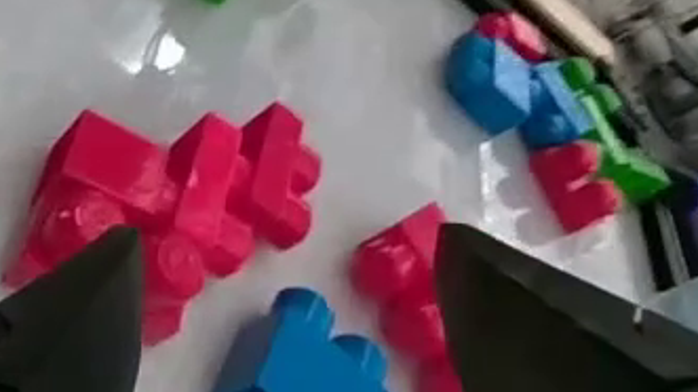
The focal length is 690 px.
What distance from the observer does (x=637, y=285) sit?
22.72 inches

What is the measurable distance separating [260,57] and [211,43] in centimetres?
3.3

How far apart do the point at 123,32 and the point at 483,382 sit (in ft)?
0.894

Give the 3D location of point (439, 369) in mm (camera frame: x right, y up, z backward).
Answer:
(41, -82, -342)

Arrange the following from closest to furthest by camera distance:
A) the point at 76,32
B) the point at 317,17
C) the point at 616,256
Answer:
the point at 76,32
the point at 317,17
the point at 616,256

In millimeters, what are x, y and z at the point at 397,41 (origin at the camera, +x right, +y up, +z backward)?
(33, 111, -498)

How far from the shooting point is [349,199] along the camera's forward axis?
37.9cm

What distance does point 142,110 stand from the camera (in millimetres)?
303

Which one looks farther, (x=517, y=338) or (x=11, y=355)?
(x=517, y=338)

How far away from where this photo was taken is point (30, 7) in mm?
283

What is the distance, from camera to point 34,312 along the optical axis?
7.0 centimetres

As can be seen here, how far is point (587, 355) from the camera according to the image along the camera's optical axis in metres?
0.077

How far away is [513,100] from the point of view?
50.7 centimetres

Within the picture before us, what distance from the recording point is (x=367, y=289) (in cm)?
35.3

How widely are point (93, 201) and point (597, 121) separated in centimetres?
47.7

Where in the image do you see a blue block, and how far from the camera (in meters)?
[313,380], 0.263 meters

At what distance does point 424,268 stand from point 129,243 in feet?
0.861

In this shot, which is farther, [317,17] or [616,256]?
[616,256]
